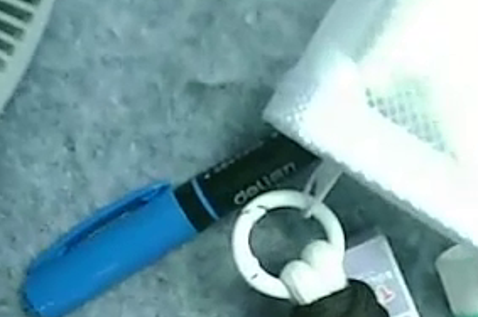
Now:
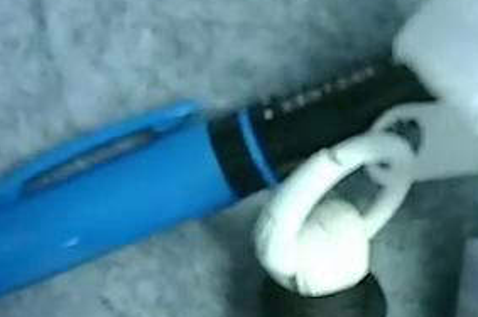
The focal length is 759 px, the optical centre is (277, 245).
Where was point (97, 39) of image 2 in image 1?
[105, 153]
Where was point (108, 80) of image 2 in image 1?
[113, 175]
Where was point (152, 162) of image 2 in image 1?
[143, 214]
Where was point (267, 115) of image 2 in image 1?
[207, 177]
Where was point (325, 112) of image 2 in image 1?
[239, 168]
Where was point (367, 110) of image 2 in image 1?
[263, 164]
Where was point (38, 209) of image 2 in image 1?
[77, 254]
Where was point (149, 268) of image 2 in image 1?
[149, 297]
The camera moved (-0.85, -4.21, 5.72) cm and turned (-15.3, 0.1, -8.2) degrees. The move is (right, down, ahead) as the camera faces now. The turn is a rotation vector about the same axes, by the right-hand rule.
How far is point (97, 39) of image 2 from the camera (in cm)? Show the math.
Same point in image 1: (105, 153)
Lens distortion: small
Corrected for the turn = (105, 153) rotated by (15.3, -0.1, 8.2) degrees = (122, -91)
Shift in y = -91 - 39 = -130 px
Pixels from centre = -91 - 245 = -336 px
Depth = (focal length · move down - pixels from centre · move ahead) / shift = (759 · (-4.21) - (-336) · 5.72) / (-130) = (-3195.39 - (-1921.92)) / (-130) = -1273.47 / (-130) = 9.8 cm
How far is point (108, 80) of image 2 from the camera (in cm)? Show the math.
Same point in image 1: (113, 175)
Lens distortion: small
Corrected for the turn = (113, 175) rotated by (15.3, -0.1, 8.2) degrees = (128, -64)
Shift in y = -64 - 80 = -144 px
Pixels from centre = -64 - 245 = -309 px
Depth = (focal length · move down - pixels from centre · move ahead) / shift = (759 · (-4.21) - (-309) · 5.72) / (-144) = (-3195.39 - (-1767.48)) / (-144) = -1427.91 / (-144) = 9.9 cm
